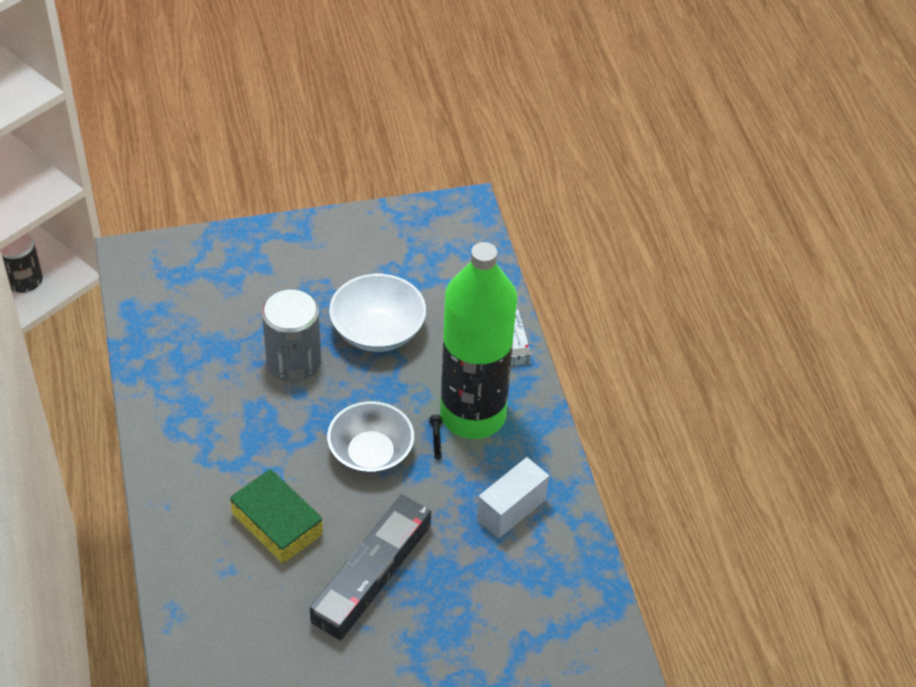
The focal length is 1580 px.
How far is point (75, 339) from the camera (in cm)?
310.5
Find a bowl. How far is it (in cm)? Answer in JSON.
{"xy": [377, 312], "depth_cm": 219.7}
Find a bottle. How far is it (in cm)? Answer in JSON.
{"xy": [477, 346], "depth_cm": 192.3}
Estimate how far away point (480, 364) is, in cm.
195.0
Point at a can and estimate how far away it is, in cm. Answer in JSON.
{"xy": [292, 335], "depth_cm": 204.0}
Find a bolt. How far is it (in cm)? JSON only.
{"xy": [435, 425], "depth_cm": 206.4}
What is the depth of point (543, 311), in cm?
319.4
